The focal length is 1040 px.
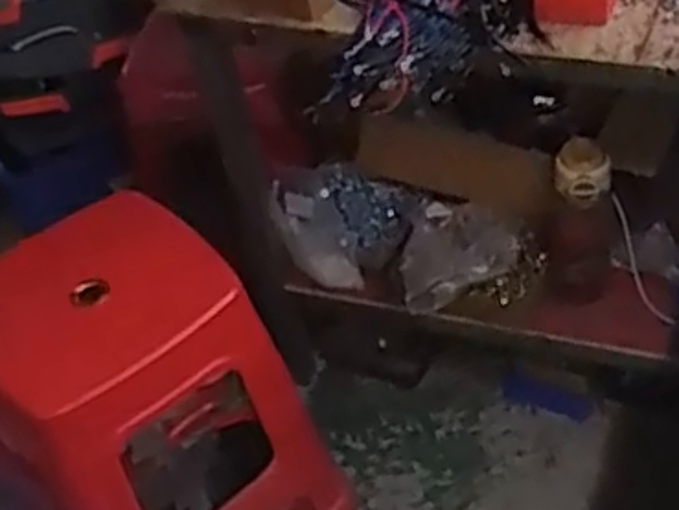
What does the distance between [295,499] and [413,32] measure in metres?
0.682

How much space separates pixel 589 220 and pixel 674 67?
0.431m

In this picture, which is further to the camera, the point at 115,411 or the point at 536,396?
the point at 536,396

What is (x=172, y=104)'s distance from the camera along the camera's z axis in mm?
1735

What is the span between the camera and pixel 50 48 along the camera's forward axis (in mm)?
2059

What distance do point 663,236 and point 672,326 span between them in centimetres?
13.0

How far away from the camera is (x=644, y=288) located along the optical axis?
145.1cm

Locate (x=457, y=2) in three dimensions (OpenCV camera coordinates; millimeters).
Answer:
(137, -291, 1180)

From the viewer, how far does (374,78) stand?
1.141m

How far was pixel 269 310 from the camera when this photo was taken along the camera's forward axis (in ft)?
5.557

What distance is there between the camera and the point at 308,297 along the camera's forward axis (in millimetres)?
1648

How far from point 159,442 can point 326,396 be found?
59.7 centimetres

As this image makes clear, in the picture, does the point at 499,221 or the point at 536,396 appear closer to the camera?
the point at 499,221

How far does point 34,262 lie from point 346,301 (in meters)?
0.488

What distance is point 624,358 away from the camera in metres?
1.469

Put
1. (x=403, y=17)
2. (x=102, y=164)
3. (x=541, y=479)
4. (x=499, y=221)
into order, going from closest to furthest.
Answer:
(x=403, y=17) < (x=499, y=221) < (x=541, y=479) < (x=102, y=164)

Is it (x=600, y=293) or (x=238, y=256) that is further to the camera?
(x=238, y=256)

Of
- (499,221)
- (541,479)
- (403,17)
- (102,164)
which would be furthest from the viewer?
(102,164)

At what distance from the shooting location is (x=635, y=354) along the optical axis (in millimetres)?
1442

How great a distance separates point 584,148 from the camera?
132.3cm

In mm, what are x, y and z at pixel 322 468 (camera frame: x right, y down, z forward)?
(-20, 302, 1488)

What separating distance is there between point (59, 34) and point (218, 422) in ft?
3.475

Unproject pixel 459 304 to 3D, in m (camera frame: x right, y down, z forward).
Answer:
(0.178, 0.073, 1.520)
